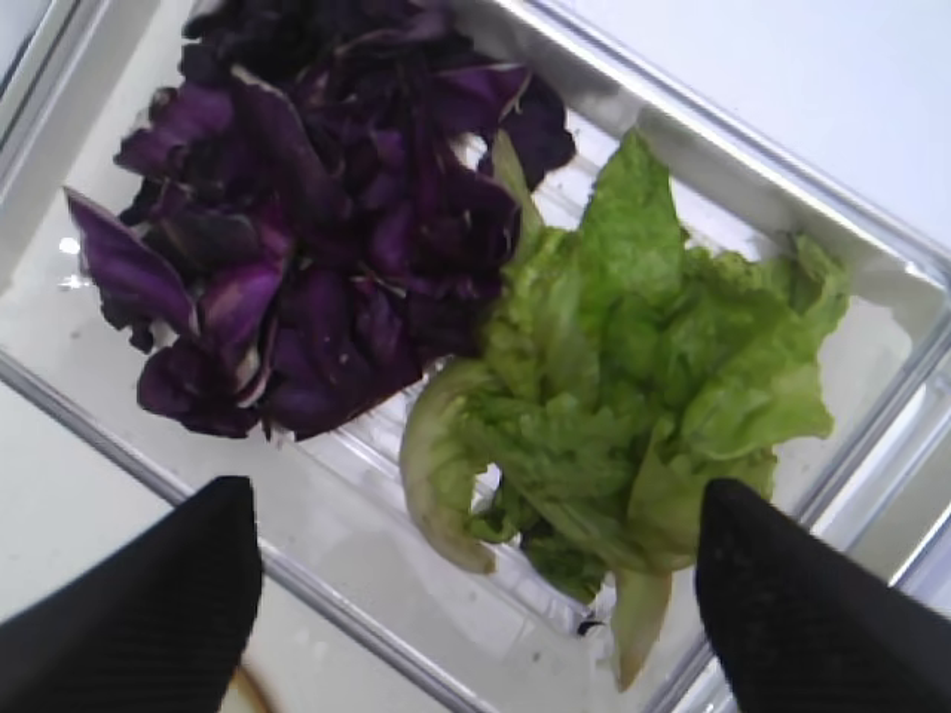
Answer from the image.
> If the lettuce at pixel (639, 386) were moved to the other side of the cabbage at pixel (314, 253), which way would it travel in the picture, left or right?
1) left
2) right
1)
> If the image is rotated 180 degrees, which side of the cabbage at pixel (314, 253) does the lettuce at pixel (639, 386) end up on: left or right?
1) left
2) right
1)
